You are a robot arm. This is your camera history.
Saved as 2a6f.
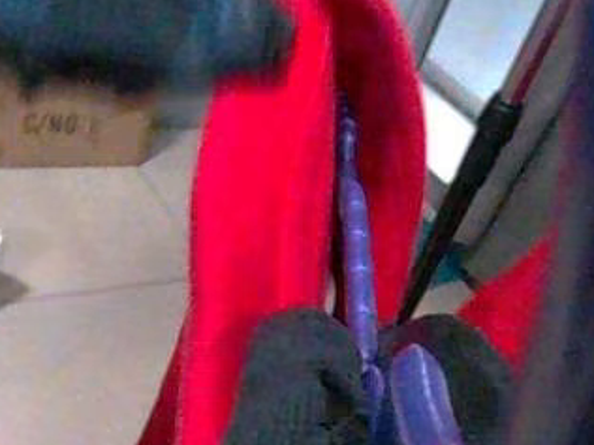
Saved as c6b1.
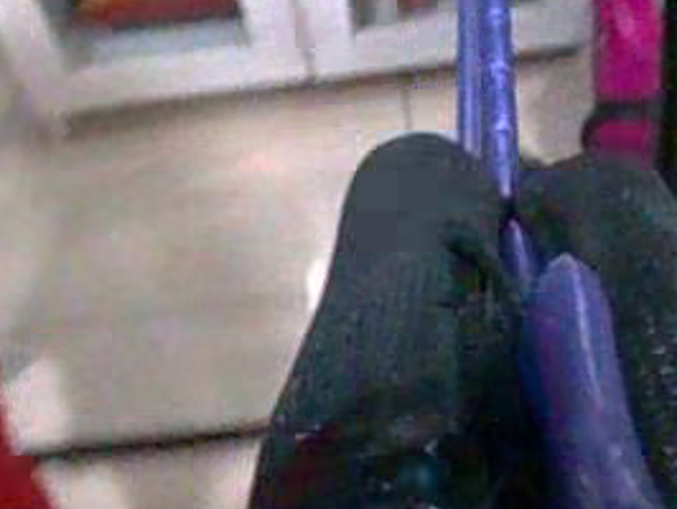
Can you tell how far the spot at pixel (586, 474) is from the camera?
6.0cm
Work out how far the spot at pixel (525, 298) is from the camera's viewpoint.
7.2cm
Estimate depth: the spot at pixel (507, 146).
10.5cm
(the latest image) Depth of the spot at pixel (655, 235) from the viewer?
7.2cm
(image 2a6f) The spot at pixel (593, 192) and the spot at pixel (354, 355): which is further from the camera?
the spot at pixel (354, 355)
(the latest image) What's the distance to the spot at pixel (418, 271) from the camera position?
7.1cm
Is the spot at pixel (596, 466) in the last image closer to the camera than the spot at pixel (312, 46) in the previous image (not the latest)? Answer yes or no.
yes
